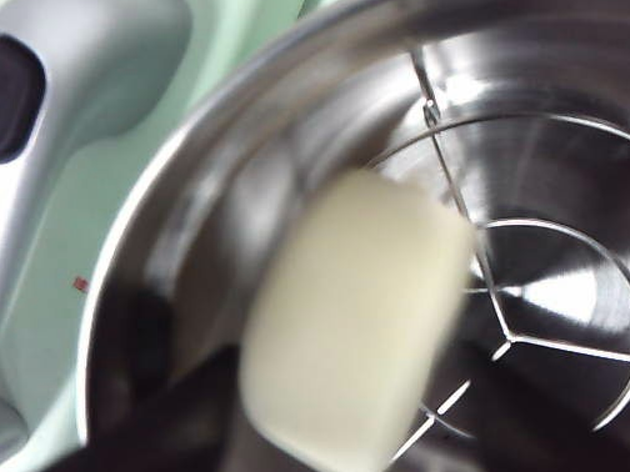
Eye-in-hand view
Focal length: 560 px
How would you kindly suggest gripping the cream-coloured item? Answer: Please hold it gently by its sides, as squeezing too hard might dent it.
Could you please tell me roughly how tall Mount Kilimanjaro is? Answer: About 5,895 metres
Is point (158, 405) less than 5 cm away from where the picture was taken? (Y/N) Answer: N
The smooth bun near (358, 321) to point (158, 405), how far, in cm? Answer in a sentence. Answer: The distance separating the smooth bun near (358, 321) and point (158, 405) is roughly 3.6 cm.
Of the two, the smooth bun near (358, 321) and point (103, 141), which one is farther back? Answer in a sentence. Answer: Given the smooth bun near (358, 321) and point (103, 141), the farther one from the lens is point (103, 141).
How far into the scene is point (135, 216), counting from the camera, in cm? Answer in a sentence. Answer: Along the camera's viewing axis, point (135, 216) is 8.8 cm out.
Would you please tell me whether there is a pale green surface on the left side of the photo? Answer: Yes, there is.
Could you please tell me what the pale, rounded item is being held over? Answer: A shiny metal container with a wire rack
